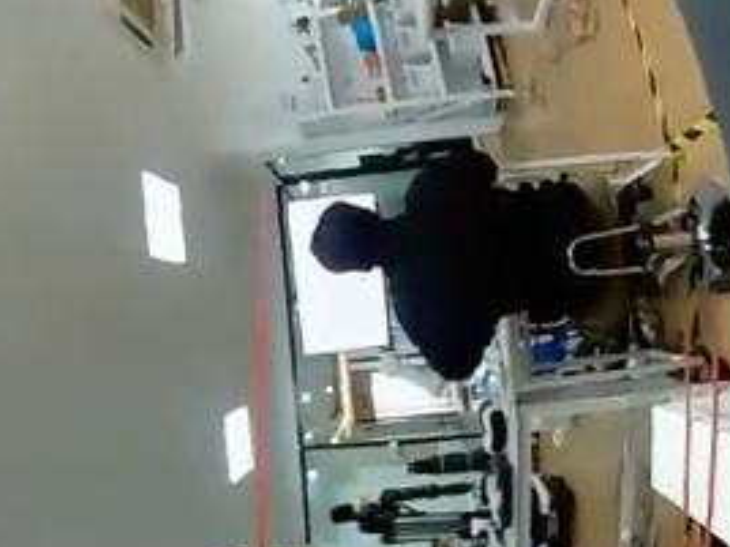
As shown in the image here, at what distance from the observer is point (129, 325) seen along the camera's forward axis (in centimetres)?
308.0

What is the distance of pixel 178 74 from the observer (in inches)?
166.73

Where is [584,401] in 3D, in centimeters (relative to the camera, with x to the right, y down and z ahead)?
(75.7, 41.5, 181.8)

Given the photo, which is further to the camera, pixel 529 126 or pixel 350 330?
pixel 529 126

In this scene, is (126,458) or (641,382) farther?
(126,458)

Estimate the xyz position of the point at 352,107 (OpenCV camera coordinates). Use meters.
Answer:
(-0.070, -1.326, 4.468)

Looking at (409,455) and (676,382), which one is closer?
(676,382)

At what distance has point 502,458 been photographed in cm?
183.8

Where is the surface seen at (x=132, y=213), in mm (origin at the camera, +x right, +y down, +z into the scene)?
(-1398, -380, 3267)

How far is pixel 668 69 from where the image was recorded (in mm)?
1765

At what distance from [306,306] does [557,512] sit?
262.0 cm

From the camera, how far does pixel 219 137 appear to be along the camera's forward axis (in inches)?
190.26

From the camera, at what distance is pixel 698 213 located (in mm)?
1684

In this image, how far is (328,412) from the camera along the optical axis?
20.474 ft

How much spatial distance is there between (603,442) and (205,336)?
2939 mm

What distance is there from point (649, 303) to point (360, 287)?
1.25 m

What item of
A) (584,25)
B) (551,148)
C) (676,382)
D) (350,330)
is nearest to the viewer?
(676,382)

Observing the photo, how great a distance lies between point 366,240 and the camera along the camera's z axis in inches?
62.02

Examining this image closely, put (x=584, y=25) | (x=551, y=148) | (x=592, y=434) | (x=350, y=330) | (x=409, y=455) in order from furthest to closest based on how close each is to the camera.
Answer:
1. (x=409, y=455)
2. (x=551, y=148)
3. (x=592, y=434)
4. (x=584, y=25)
5. (x=350, y=330)

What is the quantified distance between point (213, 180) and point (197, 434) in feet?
7.13

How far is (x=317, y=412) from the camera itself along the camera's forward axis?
245.71 inches

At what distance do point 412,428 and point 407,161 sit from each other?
2844 mm

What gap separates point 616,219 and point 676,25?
2.627ft
